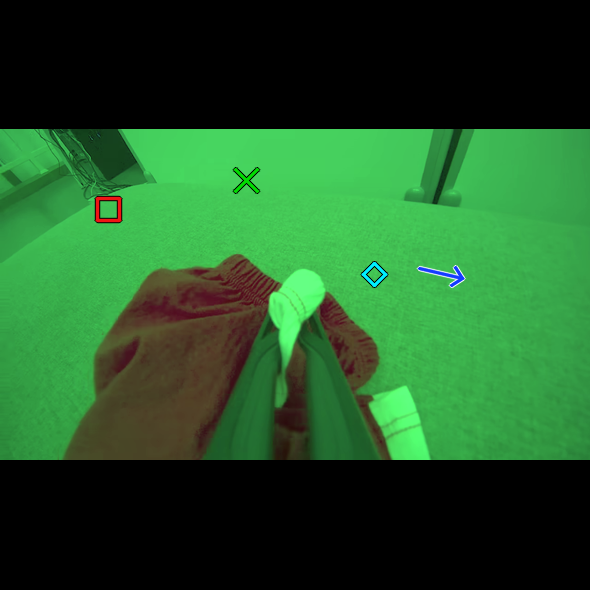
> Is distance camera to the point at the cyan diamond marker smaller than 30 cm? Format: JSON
{"answer": true}
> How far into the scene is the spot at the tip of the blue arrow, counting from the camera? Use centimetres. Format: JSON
{"answer_cm": 15.9}
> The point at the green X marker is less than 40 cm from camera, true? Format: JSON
{"answer": false}
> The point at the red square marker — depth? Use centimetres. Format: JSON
{"answer_cm": 36.8}
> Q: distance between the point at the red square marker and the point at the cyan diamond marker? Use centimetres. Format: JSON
{"answer_cm": 43.6}
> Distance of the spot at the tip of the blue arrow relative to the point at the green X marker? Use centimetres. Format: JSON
{"answer_cm": 66.9}
